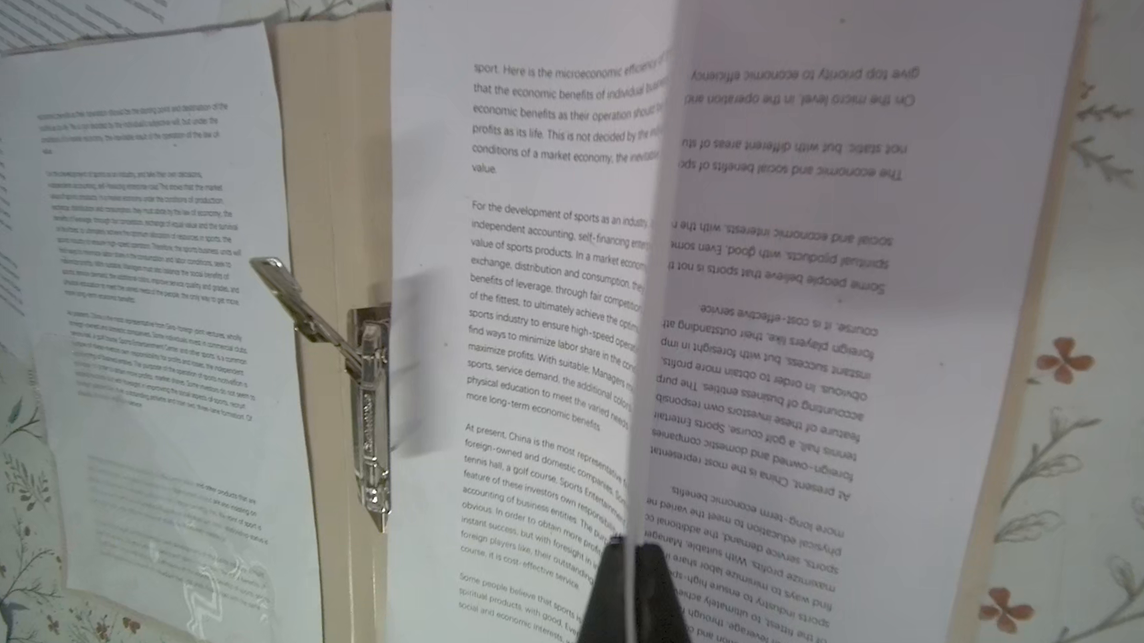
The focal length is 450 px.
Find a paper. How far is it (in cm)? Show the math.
Position in the image: (142, 135)
Opposite edges: (132, 40), (195, 635)
Span in the image = √((195 - 132)² + (635 - 40)²) = 598 px
Actual span ≈ 30.0 cm
Depth = focal length × actual span / span in the image = 450 × 30.0 / 598 = 22.6 cm
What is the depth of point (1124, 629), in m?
0.132
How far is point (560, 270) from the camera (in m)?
0.165
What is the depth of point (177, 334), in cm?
23.1
